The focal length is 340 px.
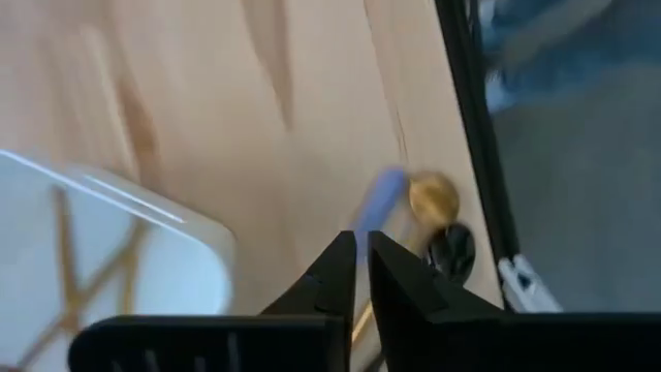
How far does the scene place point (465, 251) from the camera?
0.247 m

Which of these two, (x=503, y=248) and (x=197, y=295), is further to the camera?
(x=503, y=248)

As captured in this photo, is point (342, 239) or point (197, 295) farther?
point (197, 295)

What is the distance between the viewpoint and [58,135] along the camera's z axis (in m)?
0.218

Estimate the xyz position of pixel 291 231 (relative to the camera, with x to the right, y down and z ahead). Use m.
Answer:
(-0.029, 0.030, 0.236)

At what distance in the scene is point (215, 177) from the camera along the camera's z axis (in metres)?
0.230

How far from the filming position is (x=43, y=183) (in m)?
0.218

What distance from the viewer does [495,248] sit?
0.251 metres

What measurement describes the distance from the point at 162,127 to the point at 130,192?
4.8cm

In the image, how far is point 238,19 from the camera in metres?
0.229

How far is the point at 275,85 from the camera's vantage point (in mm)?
232

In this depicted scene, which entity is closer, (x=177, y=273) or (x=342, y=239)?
(x=342, y=239)

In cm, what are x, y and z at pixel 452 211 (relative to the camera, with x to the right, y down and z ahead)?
(8.9, 1.7, 24.7)

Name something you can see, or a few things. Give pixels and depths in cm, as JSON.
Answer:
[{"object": "gold spoon", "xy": [433, 196], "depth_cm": 24.5}, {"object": "lilac handle", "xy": [381, 196], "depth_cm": 24.2}]

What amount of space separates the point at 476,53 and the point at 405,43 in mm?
57

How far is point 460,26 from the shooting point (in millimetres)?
246

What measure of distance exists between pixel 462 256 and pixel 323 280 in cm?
20.4

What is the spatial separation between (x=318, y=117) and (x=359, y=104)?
31mm
